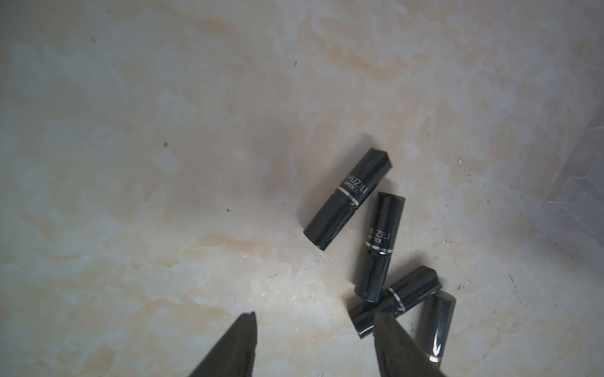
How far in front of the end effector tip, along its axis, is the black tube @ [374, 165]? Use a full sentence.
Answer: The forward distance from the fingertips along the approach axis to the black tube @ [374, 165] is 0.075 metres.
distance gripper fingertips→the black lipstick @ [414, 288]? Use a full sentence.
Answer: The Euclidean distance from the gripper fingertips to the black lipstick @ [414, 288] is 0.106 metres.
which way to nudge the arm for the black tube @ [374, 165], left or right
Use a full sentence.
Answer: The black tube @ [374, 165] lies to the gripper's right.
